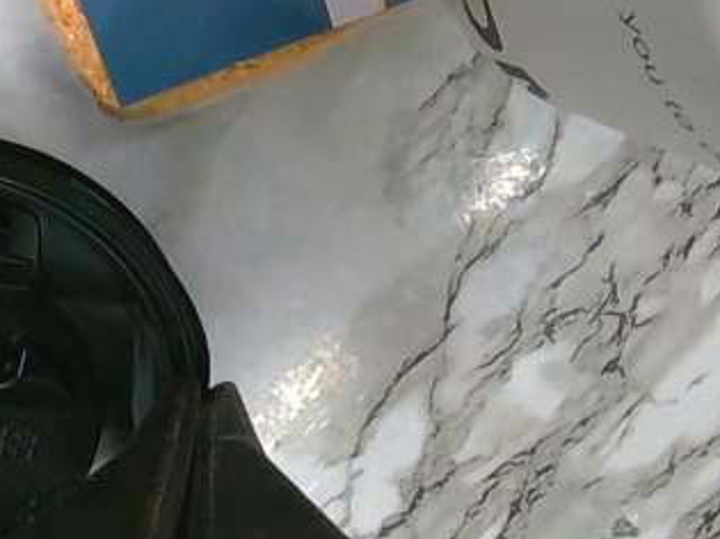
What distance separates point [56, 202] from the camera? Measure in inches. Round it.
About 6in
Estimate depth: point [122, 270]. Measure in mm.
About 147mm
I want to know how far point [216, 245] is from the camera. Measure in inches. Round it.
About 7in
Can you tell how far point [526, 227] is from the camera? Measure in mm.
About 201mm
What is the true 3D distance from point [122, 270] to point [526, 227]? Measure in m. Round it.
About 0.09m
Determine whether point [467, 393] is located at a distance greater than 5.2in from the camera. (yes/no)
Yes
